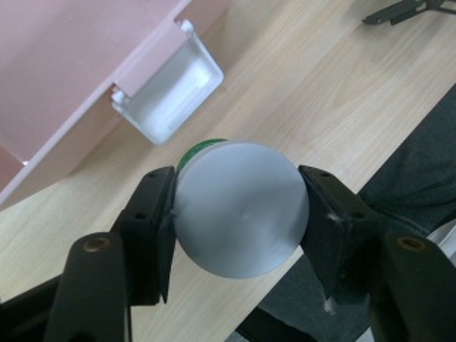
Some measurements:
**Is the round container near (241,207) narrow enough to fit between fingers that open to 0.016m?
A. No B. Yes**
A

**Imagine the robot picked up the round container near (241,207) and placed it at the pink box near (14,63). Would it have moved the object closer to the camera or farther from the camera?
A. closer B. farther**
B

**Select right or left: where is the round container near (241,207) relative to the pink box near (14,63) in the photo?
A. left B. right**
B

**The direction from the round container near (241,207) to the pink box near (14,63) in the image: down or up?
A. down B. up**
B

